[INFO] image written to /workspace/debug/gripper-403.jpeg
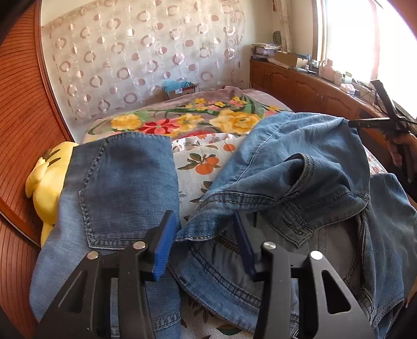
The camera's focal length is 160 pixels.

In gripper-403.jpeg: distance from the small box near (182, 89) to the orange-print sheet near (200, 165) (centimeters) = 153.5
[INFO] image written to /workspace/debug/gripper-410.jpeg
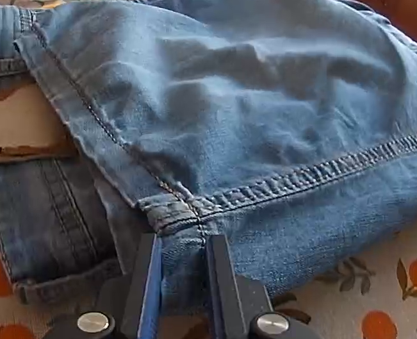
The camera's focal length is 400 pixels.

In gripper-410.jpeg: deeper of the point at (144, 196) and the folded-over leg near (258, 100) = folded-over leg near (258, 100)
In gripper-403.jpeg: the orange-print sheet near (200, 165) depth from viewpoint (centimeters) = 24.8
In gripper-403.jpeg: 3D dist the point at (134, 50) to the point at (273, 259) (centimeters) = 184.7
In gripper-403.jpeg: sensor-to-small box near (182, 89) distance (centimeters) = 152.1
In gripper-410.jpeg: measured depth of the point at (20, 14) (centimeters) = 22.9
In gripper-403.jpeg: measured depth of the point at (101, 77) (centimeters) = 120.3
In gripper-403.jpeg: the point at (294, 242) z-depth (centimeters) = 14.5
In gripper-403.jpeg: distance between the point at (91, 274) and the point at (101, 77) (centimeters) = 186.6
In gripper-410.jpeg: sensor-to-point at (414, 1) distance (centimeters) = 119.9
